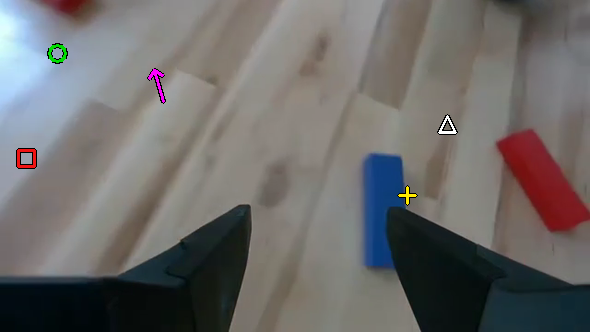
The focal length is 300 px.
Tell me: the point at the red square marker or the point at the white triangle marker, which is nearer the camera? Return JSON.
{"value": "point at the red square marker"}
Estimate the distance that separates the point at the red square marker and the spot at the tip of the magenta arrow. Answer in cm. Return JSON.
{"value_cm": 10.5}
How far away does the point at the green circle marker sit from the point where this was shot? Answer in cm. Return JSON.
{"value_cm": 22.9}
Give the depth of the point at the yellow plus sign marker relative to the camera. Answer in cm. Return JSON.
{"value_cm": 21.8}
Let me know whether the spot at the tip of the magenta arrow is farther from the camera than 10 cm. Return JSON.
{"value": true}
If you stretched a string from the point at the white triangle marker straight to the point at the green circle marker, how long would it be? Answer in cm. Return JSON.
{"value_cm": 31.5}
